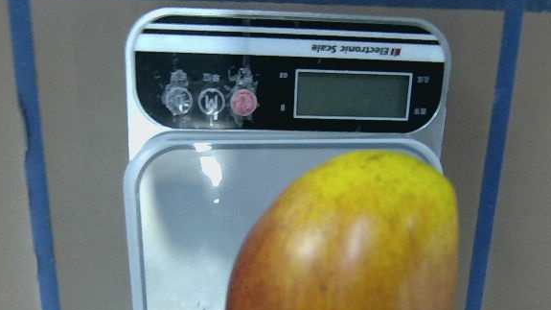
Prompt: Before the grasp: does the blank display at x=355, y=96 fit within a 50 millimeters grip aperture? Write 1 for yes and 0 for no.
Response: 1

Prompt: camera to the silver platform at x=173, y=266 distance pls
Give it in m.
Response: around 0.24 meters

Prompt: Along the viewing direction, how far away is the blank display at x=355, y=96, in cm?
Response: around 23 centimeters

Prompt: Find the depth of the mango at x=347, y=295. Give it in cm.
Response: around 10 centimeters

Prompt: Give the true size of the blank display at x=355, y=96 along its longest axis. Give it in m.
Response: around 0.06 meters

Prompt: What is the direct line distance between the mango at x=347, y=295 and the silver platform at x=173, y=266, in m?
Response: around 0.16 meters

